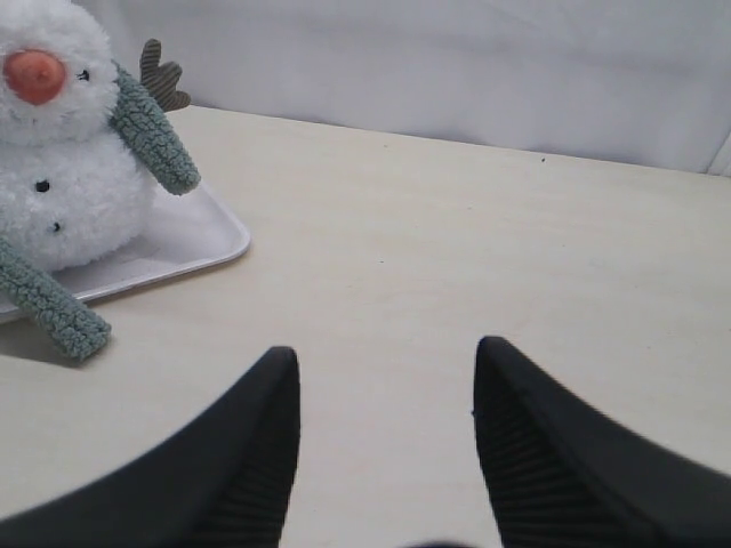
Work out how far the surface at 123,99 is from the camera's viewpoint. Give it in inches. 14.5
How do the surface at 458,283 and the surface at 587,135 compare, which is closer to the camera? surface at 458,283
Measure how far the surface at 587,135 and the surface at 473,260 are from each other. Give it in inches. 11.8
